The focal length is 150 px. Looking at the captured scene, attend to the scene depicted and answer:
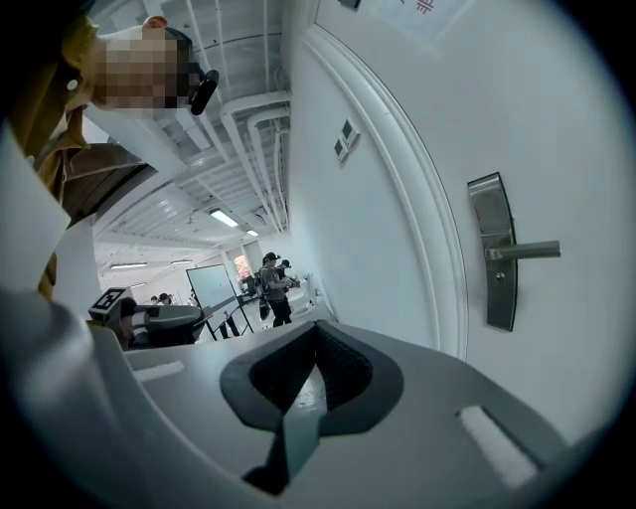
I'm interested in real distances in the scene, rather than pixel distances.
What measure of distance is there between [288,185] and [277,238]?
2.51 meters

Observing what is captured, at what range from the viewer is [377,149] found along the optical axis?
403 mm

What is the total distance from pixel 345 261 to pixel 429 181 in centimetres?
84.9

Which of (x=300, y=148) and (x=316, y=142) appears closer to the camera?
(x=316, y=142)

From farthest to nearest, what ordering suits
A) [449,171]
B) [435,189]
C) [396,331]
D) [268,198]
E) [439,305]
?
[268,198] → [396,331] → [439,305] → [435,189] → [449,171]

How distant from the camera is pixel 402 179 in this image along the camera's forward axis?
349 millimetres

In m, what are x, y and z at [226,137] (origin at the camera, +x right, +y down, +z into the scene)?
(-0.895, -1.100, 1.133)

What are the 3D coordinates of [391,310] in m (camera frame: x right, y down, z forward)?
(0.362, 0.298, 0.680)

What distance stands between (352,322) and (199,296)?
1.91m

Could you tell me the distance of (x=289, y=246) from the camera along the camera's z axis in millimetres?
4560

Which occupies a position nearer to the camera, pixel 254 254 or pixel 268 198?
pixel 268 198

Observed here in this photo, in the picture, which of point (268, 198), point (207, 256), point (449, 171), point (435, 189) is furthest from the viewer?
point (207, 256)

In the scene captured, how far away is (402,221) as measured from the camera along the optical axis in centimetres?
42.7

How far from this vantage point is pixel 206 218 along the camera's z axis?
254.7 cm

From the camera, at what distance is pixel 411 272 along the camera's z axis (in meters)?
0.47

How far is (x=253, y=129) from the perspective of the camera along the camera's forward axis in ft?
3.29

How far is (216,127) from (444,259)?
6.234 ft

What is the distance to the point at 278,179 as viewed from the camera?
75.51 inches

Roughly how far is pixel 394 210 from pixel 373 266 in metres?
0.35

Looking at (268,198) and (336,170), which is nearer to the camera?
(336,170)

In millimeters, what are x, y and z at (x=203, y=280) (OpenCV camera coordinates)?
(-1612, 425, 1807)

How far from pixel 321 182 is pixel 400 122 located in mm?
714

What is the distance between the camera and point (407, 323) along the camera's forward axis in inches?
22.35
